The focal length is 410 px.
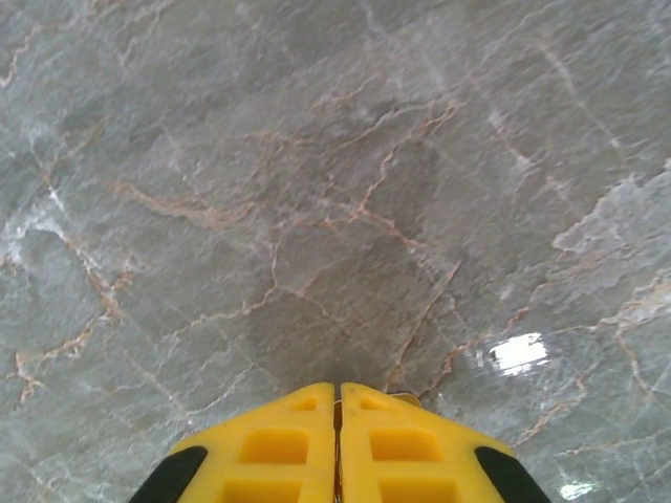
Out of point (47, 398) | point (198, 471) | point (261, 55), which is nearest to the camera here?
point (198, 471)

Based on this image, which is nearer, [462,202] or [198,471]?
[198,471]

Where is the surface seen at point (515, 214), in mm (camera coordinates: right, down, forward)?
(37, -7, 85)

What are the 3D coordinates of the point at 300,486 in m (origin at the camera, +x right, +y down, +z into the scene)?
(-0.005, 0.033, 0.055)

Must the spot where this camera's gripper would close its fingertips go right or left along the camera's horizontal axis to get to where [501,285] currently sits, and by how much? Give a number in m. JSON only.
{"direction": "right", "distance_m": 0.035}

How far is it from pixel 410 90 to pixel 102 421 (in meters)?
0.11

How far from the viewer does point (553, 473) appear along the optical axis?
3.84 inches

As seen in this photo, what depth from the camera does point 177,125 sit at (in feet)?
0.28

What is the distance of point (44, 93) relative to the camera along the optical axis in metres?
0.09

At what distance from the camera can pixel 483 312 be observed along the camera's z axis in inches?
3.55

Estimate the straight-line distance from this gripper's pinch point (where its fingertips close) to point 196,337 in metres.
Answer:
0.04

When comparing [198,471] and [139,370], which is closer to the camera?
[198,471]

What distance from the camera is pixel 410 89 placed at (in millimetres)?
81

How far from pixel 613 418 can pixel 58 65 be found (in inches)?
5.70

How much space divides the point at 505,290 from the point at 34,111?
109 millimetres

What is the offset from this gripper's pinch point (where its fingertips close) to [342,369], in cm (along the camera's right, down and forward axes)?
(0.0, -0.7, 0.2)

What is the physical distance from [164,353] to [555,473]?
0.10 m

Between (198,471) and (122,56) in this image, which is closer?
(198,471)

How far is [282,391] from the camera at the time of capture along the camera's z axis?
3.83 inches

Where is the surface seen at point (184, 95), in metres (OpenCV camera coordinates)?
(-0.032, -0.032, 0.084)

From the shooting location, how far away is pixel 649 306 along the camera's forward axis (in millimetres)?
88

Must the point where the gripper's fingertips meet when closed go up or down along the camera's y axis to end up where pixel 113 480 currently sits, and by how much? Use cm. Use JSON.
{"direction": "down", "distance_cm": 2.6}

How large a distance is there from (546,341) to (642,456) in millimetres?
38

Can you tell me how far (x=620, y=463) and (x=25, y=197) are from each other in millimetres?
150

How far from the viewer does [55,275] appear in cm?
9.5

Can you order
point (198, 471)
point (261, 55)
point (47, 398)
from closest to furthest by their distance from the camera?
point (198, 471) → point (261, 55) → point (47, 398)

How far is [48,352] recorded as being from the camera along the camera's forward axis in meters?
0.10
